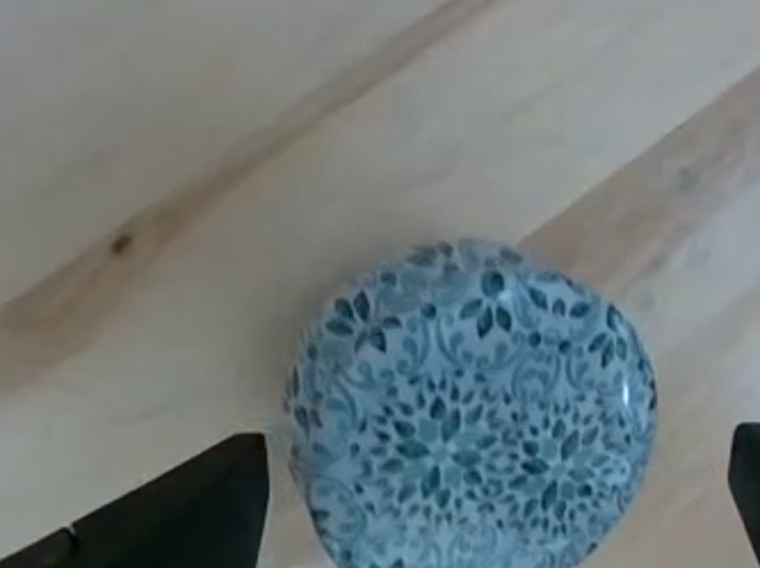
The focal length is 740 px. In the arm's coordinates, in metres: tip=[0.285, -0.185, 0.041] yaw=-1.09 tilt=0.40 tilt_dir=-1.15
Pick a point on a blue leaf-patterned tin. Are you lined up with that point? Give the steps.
Blue leaf-patterned tin: at (471, 420)
Spot straight below the gripper: (469, 427)
Offset right in the image ≈ 0.000 m
Offset up in the image ≈ 0.001 m
Image right, in the arm's axes = (cos(yaw), sin(yaw)) = (cos(-1.09), sin(-1.09)) = (0.462, -0.887)
Image up, in the arm's axes = (-sin(yaw), cos(yaw)) = (0.887, 0.462)
Move = offset right × image right + offset up × image up = 0.000 × (0.462, -0.887) + 0.001 × (0.887, 0.462) = (0.001, 0.000) m
New position = tip + move = (0.285, -0.185) + (0.001, 0.000) = (0.286, -0.185) m
Length of the move = √(0.001² + 0.000²) = 0.001 m
Lined up (within 0.02 m)? 0.001 < 0.02, so yes
